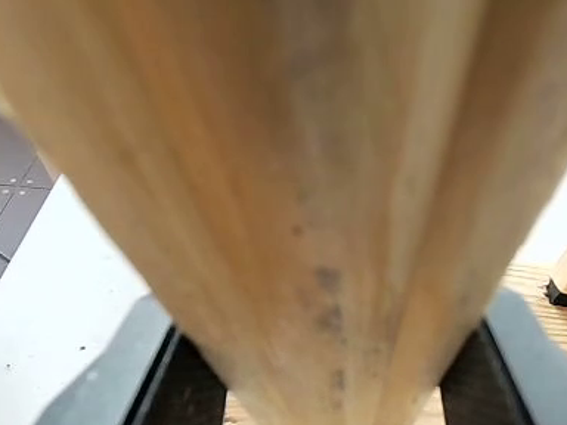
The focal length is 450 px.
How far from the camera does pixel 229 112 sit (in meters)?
0.05

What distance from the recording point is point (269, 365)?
0.232 feet

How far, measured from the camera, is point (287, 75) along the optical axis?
1.76 inches

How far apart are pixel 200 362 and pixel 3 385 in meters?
0.20

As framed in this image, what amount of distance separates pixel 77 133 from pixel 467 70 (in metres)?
0.04

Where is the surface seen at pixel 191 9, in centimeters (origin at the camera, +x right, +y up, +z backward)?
(-0.8, 1.8, -4.4)

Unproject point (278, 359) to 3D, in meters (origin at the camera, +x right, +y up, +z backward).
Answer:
(-0.001, -0.023, -0.069)

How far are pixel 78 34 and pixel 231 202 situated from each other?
2.1cm

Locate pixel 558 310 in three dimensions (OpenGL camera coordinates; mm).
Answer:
(147, -52, -220)

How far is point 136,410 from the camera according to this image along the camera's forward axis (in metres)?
0.06

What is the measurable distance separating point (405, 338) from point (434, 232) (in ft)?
0.07

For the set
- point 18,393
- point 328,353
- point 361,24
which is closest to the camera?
point 361,24

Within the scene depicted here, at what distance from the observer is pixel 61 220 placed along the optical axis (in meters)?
0.30

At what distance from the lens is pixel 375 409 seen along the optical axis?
80 millimetres

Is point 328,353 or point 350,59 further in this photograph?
point 328,353

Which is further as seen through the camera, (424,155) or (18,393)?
(18,393)

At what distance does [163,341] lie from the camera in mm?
68

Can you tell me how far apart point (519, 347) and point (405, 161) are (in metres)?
0.04

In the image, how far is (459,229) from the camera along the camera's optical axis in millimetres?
53

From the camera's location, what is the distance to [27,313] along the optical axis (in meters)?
0.26

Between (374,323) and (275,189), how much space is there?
2.6 centimetres

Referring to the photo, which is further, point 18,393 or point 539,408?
point 18,393

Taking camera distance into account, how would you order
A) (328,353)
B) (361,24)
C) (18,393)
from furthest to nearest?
(18,393) → (328,353) → (361,24)
